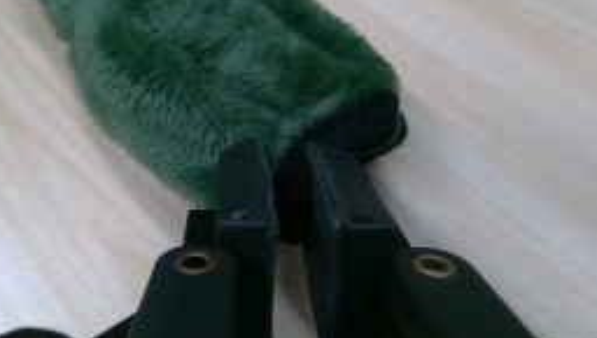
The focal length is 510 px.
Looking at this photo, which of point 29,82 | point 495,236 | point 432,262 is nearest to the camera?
point 432,262

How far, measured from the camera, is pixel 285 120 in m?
0.096

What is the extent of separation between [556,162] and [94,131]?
11.7cm

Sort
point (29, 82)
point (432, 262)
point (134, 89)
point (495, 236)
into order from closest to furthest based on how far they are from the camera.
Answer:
point (432, 262)
point (134, 89)
point (495, 236)
point (29, 82)

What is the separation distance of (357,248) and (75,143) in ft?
0.308

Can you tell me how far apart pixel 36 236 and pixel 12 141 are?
31 mm

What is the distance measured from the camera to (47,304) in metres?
0.117

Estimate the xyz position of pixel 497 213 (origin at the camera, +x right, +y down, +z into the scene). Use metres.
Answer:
(0.045, 0.010, 0.123)

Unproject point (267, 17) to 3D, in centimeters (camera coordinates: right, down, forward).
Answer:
(-0.7, -3.1, 10.3)

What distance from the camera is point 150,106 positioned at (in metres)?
0.095

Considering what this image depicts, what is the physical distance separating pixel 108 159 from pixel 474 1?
111 mm

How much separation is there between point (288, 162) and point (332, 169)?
10 mm

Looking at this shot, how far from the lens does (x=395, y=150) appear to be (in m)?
0.131

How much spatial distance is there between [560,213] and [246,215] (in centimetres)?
8.2

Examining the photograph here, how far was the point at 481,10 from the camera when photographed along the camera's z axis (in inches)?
5.75

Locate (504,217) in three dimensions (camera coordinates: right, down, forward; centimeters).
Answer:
(4.6, 1.1, 12.3)

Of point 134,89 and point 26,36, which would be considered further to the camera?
point 26,36

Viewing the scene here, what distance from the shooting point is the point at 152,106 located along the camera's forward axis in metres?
0.095

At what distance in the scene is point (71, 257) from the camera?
0.121 metres

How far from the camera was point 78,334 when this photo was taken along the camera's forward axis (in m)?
0.113

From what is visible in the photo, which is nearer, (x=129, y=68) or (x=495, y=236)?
(x=129, y=68)

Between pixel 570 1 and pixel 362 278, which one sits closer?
pixel 362 278

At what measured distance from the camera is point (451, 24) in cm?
14.5
